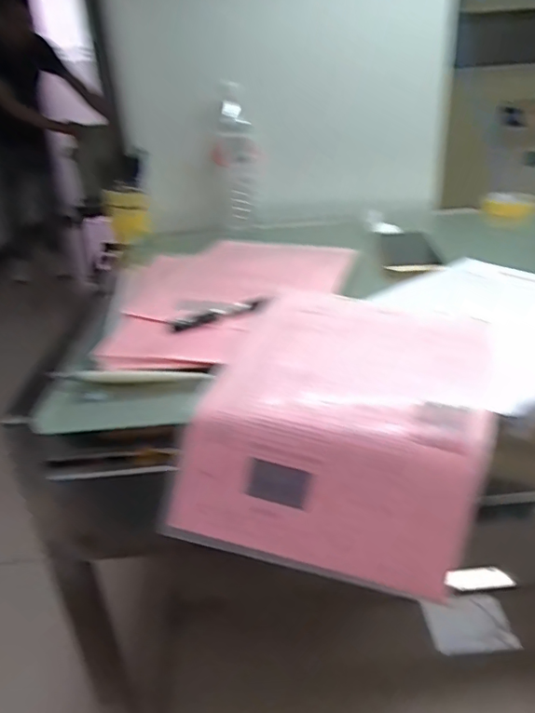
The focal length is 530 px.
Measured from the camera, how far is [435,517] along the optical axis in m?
0.372

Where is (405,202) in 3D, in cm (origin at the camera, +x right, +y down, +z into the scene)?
(23.8, -26.6, 90.5)

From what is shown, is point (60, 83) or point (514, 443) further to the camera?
point (60, 83)

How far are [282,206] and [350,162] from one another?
0.138 meters

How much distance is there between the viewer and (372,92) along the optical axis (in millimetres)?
868

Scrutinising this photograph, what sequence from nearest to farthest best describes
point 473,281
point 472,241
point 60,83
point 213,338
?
point 213,338 < point 473,281 < point 472,241 < point 60,83

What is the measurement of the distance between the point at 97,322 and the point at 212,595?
62.9cm

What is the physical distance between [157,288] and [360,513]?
15.34 inches

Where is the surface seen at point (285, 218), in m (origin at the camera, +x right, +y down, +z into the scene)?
(0.031, -0.234, 0.889)

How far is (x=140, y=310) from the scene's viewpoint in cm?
61.1

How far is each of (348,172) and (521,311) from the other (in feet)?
1.527

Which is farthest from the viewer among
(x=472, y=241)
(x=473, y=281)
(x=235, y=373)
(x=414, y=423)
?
(x=472, y=241)

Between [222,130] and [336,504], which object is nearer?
[336,504]

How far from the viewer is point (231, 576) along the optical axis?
38.77 inches

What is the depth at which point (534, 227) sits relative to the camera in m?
0.812

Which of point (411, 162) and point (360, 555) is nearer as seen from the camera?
point (360, 555)

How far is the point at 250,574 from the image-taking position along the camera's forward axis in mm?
998

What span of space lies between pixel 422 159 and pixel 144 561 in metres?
0.846

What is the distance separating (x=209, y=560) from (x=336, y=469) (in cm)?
67.4

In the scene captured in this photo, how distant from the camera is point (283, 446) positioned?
1.297 ft

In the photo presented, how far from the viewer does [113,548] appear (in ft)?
1.554

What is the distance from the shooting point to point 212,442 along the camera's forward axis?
0.404m

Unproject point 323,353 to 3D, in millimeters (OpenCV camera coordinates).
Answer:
(51, -3, 471)
